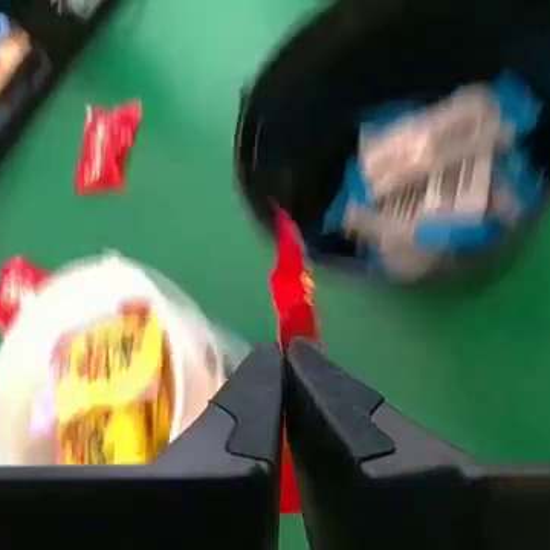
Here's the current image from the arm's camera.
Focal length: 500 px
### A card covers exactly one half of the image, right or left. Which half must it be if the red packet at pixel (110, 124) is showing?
right

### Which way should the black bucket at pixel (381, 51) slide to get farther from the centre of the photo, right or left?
right

